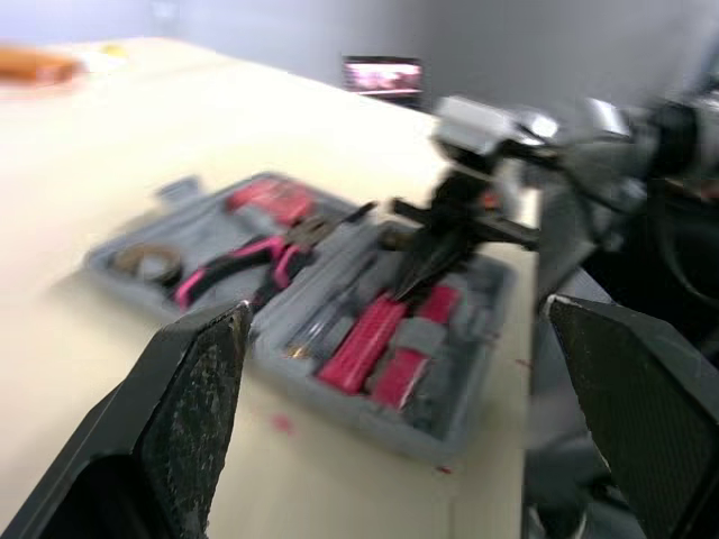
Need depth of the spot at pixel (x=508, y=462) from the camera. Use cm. Around 21.2 centimeters.
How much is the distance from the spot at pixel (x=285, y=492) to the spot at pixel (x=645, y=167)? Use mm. My estimate is 314 millimeters.
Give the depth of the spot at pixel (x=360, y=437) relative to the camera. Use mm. About 203 millimeters.
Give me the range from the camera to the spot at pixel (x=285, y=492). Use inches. I'd estimate 6.9 inches.
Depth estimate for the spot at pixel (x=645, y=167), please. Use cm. Approximately 31.1 centimeters.
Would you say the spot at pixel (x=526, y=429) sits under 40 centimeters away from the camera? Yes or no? Yes.
